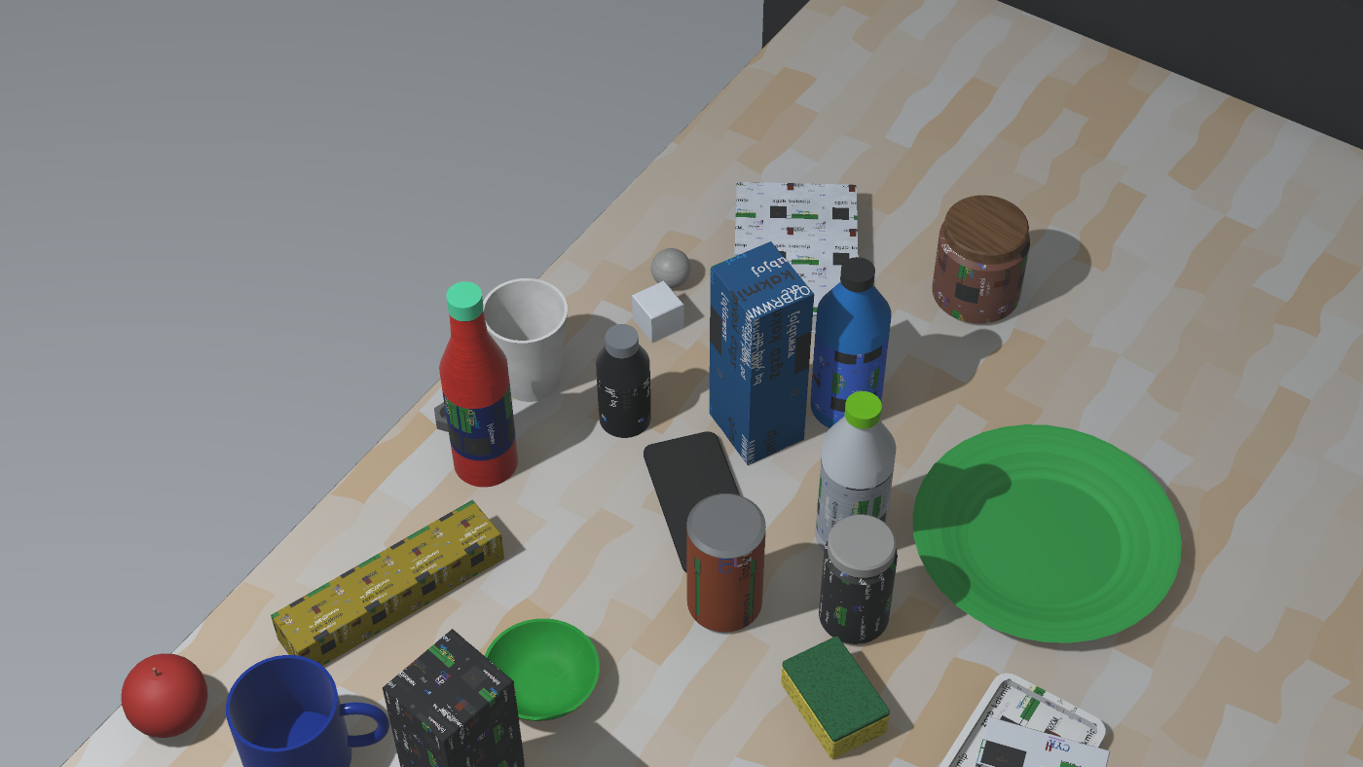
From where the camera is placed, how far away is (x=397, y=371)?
9.869 feet

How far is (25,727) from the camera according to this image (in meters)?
2.623

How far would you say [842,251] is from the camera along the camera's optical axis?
199.1 cm

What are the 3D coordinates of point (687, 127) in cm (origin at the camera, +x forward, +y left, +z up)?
(214.7, -0.7, 27.5)

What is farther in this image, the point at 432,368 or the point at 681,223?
the point at 432,368

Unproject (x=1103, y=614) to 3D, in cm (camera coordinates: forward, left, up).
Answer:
(173.5, -36.6, -20.1)

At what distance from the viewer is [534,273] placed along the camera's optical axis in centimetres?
313.4

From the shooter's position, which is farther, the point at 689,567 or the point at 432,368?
the point at 432,368

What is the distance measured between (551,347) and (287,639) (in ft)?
1.187

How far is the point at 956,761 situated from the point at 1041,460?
0.325 m

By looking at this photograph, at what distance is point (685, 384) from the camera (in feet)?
6.293

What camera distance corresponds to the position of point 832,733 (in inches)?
64.42

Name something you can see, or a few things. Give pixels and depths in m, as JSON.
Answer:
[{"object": "box", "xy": [389, 585], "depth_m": 1.725}, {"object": "cup", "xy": [526, 321], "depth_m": 1.905}]

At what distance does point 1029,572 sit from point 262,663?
26.33 inches

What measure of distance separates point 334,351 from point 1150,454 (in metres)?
1.520

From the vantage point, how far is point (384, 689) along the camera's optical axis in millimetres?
1482

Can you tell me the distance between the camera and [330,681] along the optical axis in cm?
160.8

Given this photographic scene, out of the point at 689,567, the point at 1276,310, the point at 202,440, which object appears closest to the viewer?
the point at 689,567
